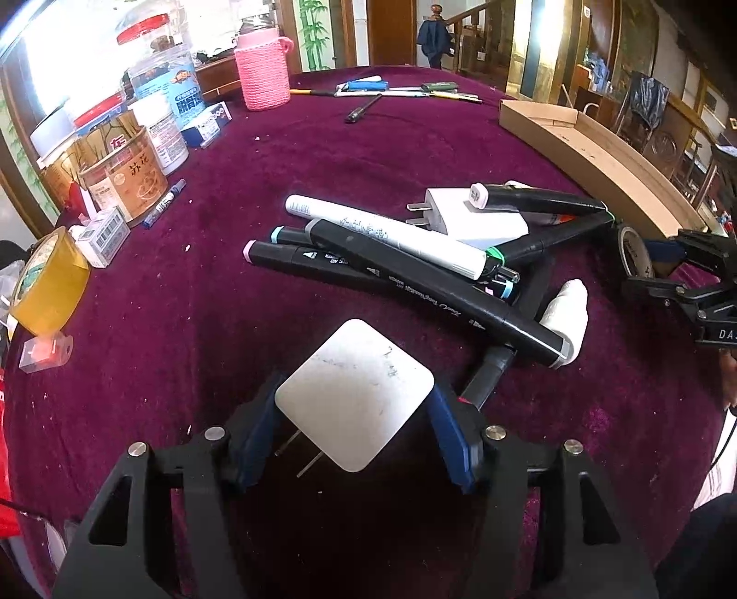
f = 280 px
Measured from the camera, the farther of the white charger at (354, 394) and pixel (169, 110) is pixel (169, 110).
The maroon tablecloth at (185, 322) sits 152 millimetres from the camera.
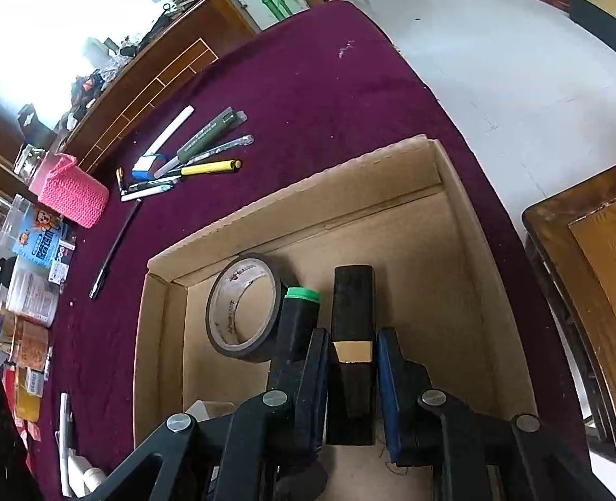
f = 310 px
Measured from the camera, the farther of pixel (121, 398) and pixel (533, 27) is pixel (533, 27).
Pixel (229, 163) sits 266 millimetres from the camera.
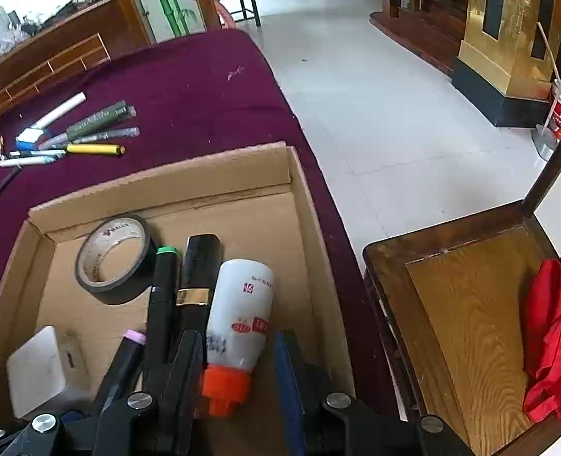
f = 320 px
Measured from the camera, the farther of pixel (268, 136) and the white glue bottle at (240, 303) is pixel (268, 136).
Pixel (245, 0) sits 2662 millimetres from the camera.
